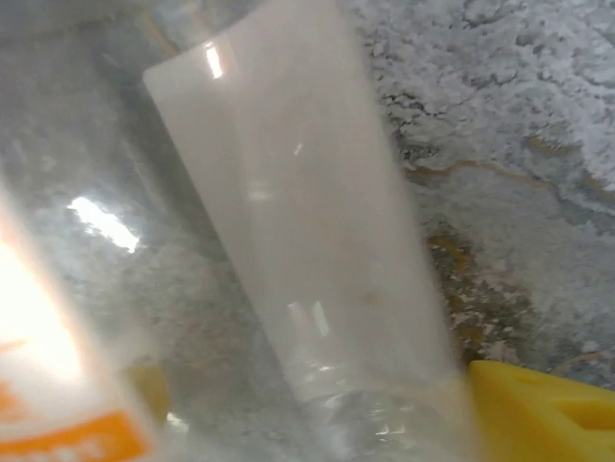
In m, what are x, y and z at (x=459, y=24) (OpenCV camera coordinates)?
(0.027, -0.036, 0.068)

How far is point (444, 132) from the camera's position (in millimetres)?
74

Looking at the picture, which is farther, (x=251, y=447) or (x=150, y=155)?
(x=251, y=447)

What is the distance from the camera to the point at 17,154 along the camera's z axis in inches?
3.12

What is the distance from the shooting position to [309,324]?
89mm

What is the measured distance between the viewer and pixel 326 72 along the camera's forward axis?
0.071 m

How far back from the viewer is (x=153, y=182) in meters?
0.080

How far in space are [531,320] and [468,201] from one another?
0.107ft

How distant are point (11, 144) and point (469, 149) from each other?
0.092m

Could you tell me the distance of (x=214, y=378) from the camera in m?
0.095

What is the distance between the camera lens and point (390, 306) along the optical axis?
0.284ft

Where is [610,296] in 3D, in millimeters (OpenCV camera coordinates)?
(66, 14, 83)

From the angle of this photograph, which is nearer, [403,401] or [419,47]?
[419,47]

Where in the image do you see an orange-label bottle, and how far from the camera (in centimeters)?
(31, 322), 7.9 centimeters

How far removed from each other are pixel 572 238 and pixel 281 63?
0.225 feet

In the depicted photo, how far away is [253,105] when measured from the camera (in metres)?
0.074

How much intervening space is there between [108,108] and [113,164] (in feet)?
0.036
